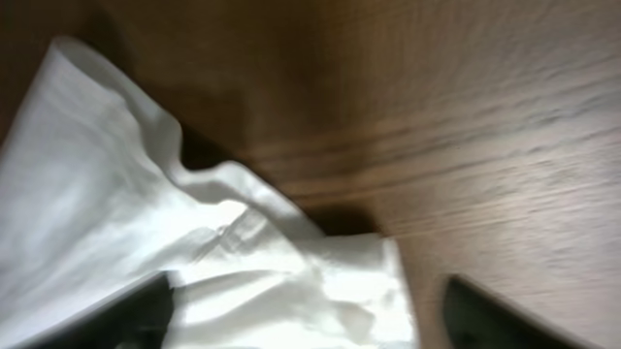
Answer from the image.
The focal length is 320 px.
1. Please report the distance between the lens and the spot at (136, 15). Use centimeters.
Around 11.1 centimeters.
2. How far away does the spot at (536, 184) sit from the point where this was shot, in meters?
Around 0.121 meters.
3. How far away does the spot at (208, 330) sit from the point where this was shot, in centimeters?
Around 16.5 centimeters.
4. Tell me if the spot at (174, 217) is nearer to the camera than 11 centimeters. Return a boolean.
False
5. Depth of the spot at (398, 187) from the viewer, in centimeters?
Around 12.9 centimeters.
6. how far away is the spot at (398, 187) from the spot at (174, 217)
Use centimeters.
Around 10.1 centimeters.
